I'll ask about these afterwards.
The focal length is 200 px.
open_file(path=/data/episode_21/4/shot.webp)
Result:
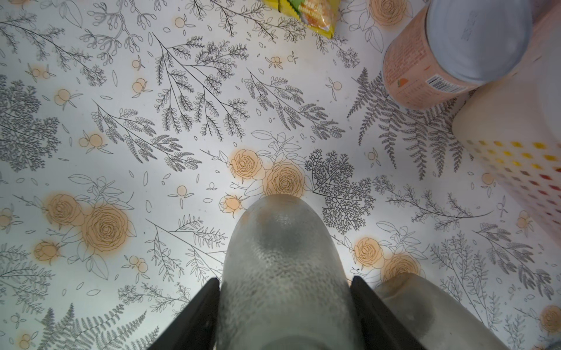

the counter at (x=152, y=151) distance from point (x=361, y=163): 20.4 cm.
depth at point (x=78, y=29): 18.1 cm.
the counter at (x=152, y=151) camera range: 18.6 cm.
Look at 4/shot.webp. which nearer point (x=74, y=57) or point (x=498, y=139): Point (x=498, y=139).
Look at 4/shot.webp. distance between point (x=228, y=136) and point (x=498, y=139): 22.1 cm.
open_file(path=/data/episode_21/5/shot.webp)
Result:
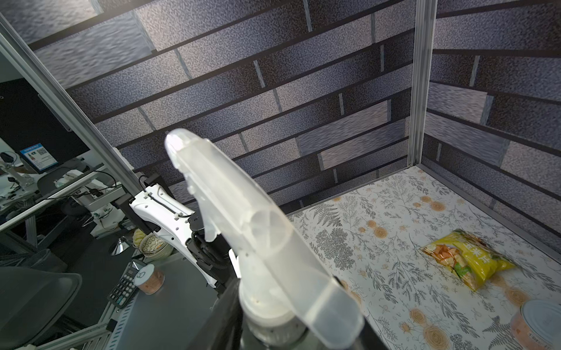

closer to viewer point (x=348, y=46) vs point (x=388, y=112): Point (x=348, y=46).
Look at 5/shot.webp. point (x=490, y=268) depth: 43.9 cm.
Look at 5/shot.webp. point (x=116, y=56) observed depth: 49.6 cm.
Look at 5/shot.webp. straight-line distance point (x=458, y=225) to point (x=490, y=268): 14.7 cm.
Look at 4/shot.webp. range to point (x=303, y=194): 19.4 cm.
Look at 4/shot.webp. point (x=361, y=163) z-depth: 19.7 cm.
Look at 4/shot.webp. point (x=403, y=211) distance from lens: 19.9 cm.
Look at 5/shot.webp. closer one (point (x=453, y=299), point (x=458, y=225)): Point (x=453, y=299).
